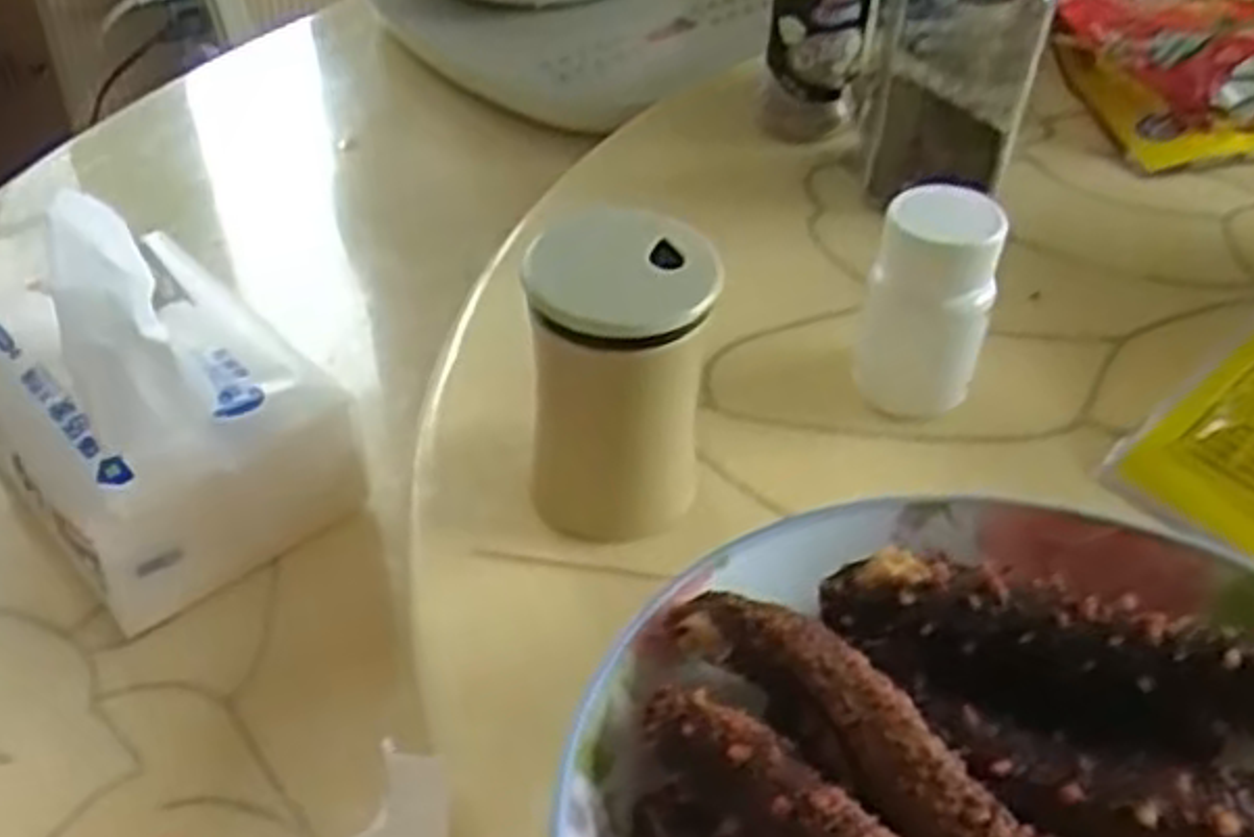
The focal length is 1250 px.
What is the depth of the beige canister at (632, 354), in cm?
34.6
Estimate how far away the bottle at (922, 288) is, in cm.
37.5
